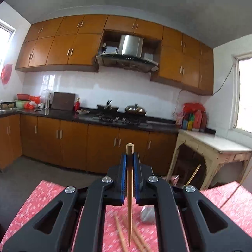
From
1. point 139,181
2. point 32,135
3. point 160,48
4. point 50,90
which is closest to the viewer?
point 139,181

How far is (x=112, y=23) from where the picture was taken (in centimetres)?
128.5

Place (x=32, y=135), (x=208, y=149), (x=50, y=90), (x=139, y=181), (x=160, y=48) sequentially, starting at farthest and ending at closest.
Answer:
1. (x=50, y=90)
2. (x=160, y=48)
3. (x=32, y=135)
4. (x=208, y=149)
5. (x=139, y=181)

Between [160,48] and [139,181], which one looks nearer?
[139,181]

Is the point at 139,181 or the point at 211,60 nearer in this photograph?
the point at 139,181

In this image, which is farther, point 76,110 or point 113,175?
point 76,110

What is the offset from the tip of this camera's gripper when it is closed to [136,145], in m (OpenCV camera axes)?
(0.126, 0.203, 1.318)

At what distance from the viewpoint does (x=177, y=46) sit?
1.435 m

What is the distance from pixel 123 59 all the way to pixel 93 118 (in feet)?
2.795

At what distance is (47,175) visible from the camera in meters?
1.157

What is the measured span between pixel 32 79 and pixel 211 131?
11.023 ft

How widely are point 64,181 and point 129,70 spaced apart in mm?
1852

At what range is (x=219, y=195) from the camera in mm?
425

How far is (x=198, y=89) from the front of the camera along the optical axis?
5.310ft

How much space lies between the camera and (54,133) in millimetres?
1316

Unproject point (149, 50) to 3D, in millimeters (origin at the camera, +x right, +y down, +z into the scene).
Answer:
(401, -1313, 1754)

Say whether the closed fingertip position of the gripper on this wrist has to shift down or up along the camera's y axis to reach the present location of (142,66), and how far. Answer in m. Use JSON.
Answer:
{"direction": "up", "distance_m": 0.882}

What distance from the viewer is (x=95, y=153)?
141.7cm

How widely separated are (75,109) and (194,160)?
1.854 meters

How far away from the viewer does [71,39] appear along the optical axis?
127.5cm

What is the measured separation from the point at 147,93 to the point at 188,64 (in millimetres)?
848

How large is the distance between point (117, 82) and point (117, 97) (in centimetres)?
24.6

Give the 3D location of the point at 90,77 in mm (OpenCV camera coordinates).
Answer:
(-577, -773, 1761)

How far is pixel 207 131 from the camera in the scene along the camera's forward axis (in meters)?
1.699

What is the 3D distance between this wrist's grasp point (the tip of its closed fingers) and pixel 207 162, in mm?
1011

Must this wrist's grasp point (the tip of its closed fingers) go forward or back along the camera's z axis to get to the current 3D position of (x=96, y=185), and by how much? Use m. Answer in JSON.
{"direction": "back", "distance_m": 0.059}

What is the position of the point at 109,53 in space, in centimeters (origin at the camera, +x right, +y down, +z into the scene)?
(-21.2, -91.8, 131.0)
